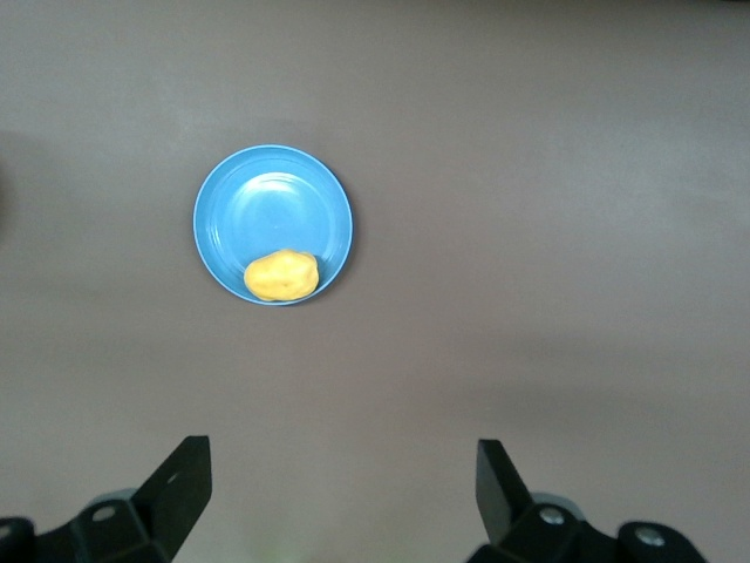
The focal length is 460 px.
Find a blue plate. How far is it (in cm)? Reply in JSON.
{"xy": [272, 198], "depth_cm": 58.1}
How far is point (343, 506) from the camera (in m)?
0.641
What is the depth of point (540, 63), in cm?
55.9
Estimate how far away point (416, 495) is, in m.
0.639
